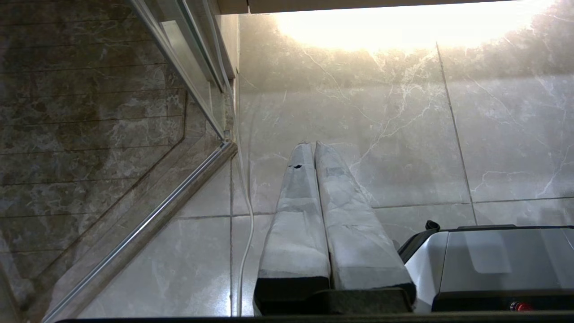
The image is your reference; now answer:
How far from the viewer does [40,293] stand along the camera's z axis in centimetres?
56.7

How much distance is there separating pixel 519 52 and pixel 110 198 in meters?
1.025

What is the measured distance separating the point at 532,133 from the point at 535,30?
0.291 meters

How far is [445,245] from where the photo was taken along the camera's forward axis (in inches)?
16.96

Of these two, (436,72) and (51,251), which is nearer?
(51,251)

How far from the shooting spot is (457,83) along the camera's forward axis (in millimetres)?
711

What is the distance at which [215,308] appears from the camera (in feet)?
1.857

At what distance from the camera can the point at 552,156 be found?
66.5 cm

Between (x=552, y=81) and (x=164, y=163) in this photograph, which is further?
(x=552, y=81)

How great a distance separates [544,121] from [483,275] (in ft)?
1.629

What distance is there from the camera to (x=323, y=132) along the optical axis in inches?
26.82

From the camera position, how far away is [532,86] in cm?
71.1

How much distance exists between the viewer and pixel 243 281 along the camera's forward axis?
1.913ft

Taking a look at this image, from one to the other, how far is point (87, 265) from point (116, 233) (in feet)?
0.267

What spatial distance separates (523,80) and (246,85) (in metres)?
0.681

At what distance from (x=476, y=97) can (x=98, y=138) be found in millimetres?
880

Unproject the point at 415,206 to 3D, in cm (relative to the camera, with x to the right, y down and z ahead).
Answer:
(28.3, 9.7, 63.2)

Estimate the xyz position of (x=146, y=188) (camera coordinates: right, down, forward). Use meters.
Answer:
(-0.288, 0.055, 0.612)

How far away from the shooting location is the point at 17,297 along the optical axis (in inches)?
22.32

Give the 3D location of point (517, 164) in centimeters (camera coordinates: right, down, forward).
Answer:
(52.8, 0.8, 65.8)
